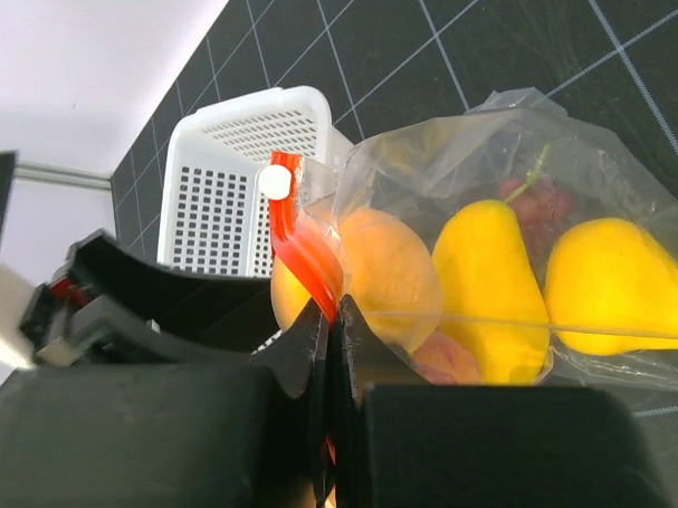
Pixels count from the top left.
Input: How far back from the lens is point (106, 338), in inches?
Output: 4.4
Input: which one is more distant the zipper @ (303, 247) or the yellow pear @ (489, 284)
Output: yellow pear
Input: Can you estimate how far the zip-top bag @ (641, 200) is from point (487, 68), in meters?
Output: 0.152
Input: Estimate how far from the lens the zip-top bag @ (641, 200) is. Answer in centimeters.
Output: 26.6
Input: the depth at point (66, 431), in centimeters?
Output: 3.1
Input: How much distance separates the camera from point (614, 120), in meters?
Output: 0.278
